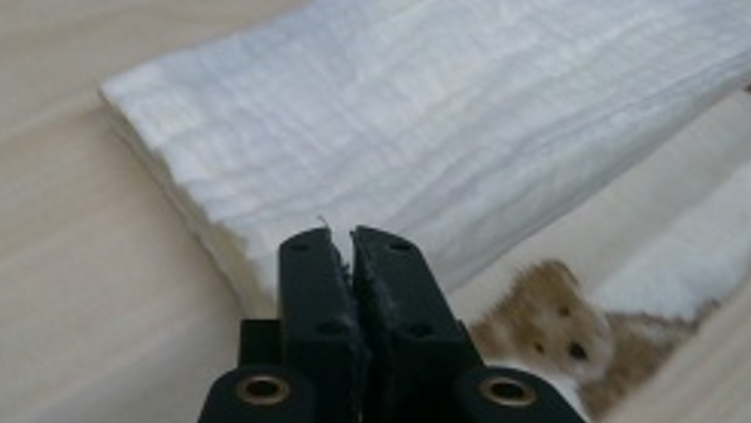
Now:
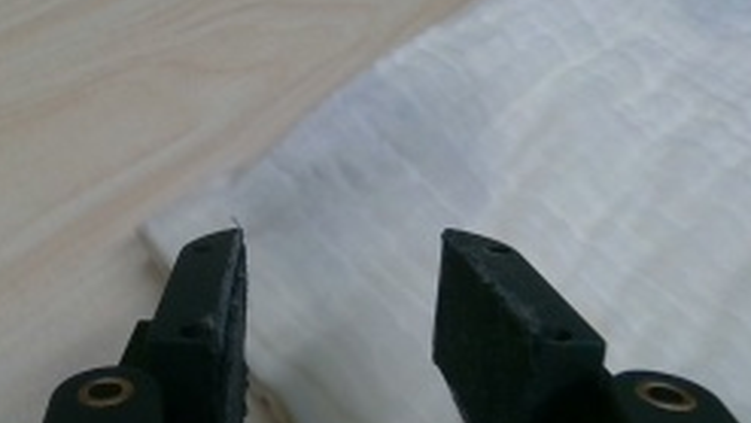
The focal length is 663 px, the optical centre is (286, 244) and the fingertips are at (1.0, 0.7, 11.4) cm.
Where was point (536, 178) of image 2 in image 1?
[395, 68]
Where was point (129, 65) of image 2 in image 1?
[126, 12]
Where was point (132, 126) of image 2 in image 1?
[121, 52]
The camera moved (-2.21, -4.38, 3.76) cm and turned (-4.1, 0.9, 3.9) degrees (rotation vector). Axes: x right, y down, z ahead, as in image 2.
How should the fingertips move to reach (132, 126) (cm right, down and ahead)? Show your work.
In image 1: (121, 52)
Lens distortion: small
With the camera's turn undone = (121, 52) rotated by (4.1, -0.9, -3.9) degrees = (91, 11)
Parallax in y = 11 - 126 = -115 px
Pixels from centre = 11 - 244 = -233 px
Depth = (focal length * move down - pixels from centre * move ahead) / parallax = (663 * (-4.38) - (-233) * 3.76) / (-115) = (-2903.94 - (-876.08)) / (-115) = -2027.86 / (-115) = 17.6 cm
Right of the camera = (x - centre x) * depth / focal length = (132 - 286) * 17.6 / 663 = -4.1 cm
Down from the camera = (y - centre y) * depth / focal length = (126 - 244) * 17.6 / 663 = -3.1 cm
Offset = (right, down, depth) - fingertips = (-4.1, -3.1, 17.6) - (1.0, 0.7, 11.4) = (-5.1, -3.8, 6.2) cm
If I closed now, would that point be between the fingertips? no
